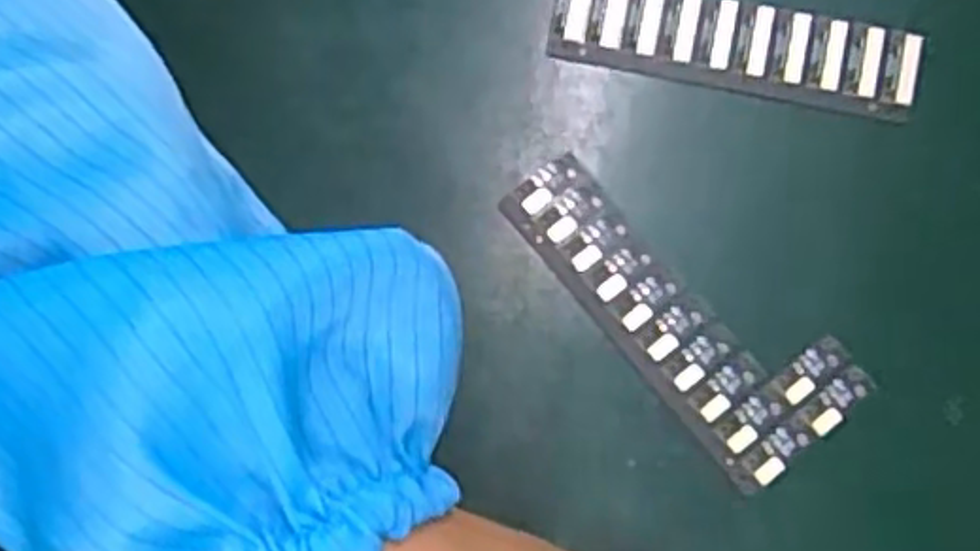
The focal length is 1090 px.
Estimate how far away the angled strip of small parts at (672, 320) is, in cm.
28.7
